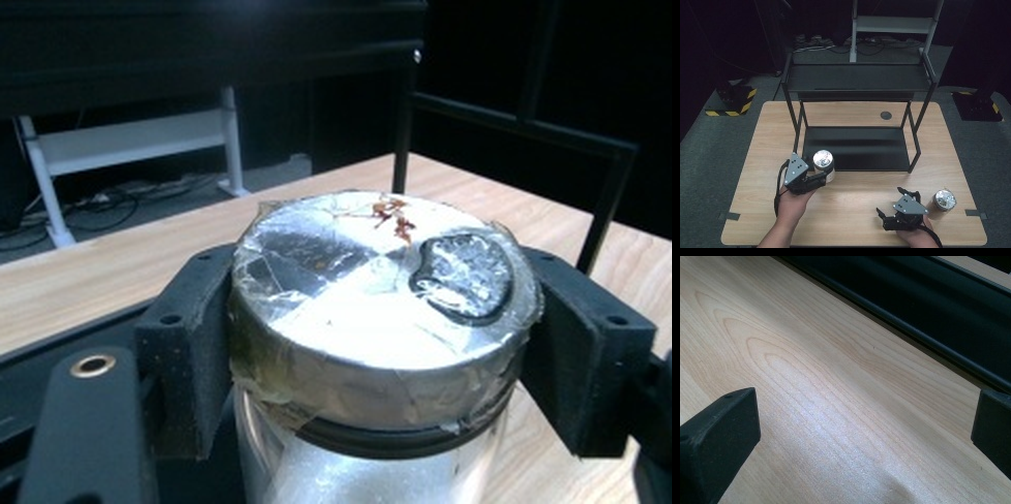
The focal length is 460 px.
how far away is the spot at (371, 376) from the camera in this shot
A: 10 cm
B: 6 cm
B
Depth reading at the spot at (671, 218)?
A: 155 cm
B: 100 cm
B
What distance separates the spot at (75, 253) from the spot at (613, 471)?
A: 48 cm
B: 77 cm
A
How far does the spot at (64, 324) lie from the point of view of this shot?
A: 9 cm
B: 4 cm
C: 18 cm
D: 36 cm
D
